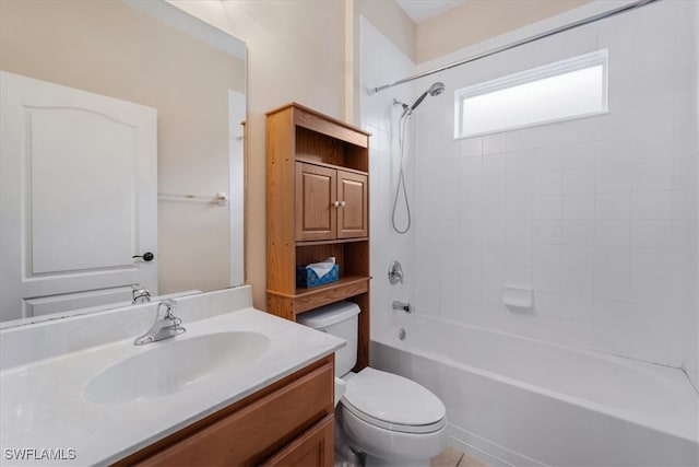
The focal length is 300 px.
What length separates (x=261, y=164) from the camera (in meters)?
1.37

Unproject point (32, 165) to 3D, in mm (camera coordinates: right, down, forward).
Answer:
(-875, -187, 833)

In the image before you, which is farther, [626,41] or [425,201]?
[425,201]

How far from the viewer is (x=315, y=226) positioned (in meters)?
1.42

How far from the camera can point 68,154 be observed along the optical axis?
882mm

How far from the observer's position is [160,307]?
102 centimetres

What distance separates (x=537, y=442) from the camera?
55.3 inches

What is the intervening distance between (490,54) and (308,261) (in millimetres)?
1533

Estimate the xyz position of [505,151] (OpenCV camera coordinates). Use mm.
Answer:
(1092, -575, 2119)

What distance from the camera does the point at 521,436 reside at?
145 cm

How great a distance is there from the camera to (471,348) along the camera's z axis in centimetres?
216

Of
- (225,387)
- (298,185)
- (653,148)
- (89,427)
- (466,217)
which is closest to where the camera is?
(89,427)

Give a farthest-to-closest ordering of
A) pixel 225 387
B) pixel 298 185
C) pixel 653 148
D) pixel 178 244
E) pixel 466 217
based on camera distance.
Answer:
pixel 466 217 → pixel 653 148 → pixel 298 185 → pixel 178 244 → pixel 225 387

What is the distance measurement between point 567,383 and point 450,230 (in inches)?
47.0

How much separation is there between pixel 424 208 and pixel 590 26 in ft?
4.91

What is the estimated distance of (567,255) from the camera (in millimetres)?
1912

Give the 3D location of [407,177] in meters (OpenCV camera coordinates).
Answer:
(0.47, -0.45, 2.45)

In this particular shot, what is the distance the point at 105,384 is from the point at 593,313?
7.75ft

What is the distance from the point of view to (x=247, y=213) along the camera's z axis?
1322mm

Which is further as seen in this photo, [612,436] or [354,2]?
[354,2]

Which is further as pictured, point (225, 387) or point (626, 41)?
point (626, 41)

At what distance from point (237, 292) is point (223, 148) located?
0.60 metres

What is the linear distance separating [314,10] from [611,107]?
179 centimetres
